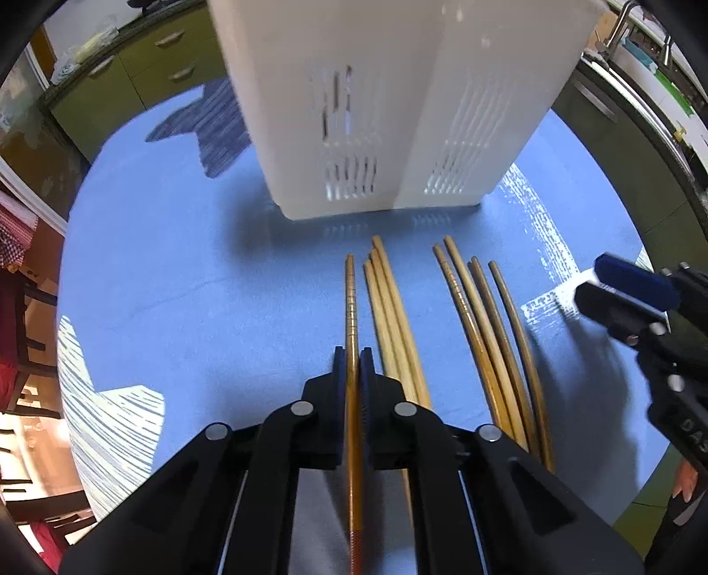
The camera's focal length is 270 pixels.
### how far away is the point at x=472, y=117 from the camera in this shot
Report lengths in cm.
Maybe 8.9 cm.

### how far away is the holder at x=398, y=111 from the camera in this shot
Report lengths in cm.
Maybe 8.6 cm.

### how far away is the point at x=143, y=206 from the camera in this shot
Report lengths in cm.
Maybe 16.2 cm.

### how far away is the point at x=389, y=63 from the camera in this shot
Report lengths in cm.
Maybe 6.5 cm.

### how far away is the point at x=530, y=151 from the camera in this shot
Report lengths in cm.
Maybe 19.2 cm.

